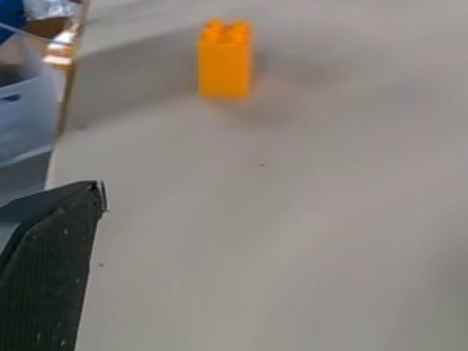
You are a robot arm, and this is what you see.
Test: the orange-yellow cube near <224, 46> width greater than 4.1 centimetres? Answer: No.
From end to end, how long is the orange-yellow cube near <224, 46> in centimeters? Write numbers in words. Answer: Four centimetres.
